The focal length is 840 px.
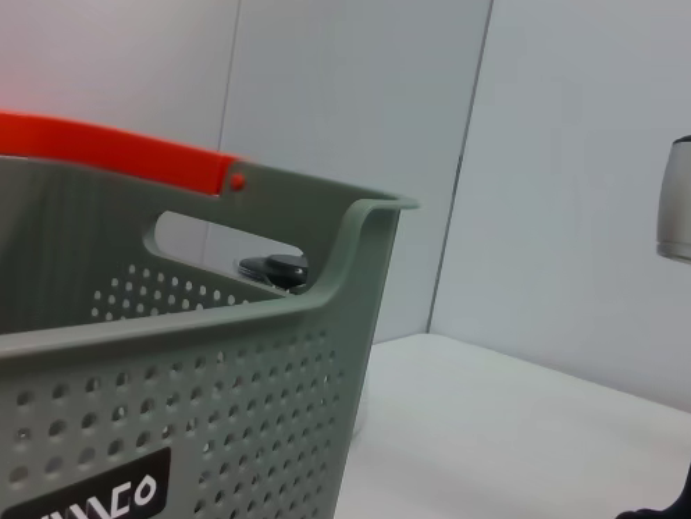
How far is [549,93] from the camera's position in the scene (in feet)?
2.899

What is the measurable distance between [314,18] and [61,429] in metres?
0.505

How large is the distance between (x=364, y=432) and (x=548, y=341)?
344 mm

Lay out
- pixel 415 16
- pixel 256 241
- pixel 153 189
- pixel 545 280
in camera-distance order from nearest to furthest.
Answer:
pixel 153 189 < pixel 256 241 < pixel 415 16 < pixel 545 280

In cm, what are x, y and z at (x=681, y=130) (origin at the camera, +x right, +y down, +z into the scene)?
(33.0, -12.7, 82.4)

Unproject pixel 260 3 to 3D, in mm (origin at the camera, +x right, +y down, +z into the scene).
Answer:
(-62, -187, 620)

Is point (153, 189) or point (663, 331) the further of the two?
point (663, 331)

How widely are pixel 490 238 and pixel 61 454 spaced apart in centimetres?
74.1

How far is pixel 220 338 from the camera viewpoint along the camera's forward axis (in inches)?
10.69

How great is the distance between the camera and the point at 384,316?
881mm

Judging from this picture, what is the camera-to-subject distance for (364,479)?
551mm

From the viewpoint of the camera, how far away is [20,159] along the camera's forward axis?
0.475 meters

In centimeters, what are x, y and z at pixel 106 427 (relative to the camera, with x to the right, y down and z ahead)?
(-6.7, 4.7, 24.1)

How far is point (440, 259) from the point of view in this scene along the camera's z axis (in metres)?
0.952

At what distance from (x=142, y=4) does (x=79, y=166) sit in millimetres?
120

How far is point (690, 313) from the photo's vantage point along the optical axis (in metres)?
0.835

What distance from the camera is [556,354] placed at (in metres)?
0.904

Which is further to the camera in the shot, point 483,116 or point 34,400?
point 483,116

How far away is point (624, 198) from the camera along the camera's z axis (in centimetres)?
85.6

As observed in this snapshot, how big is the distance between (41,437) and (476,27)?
761mm

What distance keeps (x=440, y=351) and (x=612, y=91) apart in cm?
32.2

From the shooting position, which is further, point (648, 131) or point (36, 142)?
point (648, 131)

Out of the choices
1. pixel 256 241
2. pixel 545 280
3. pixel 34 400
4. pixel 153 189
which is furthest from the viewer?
pixel 545 280
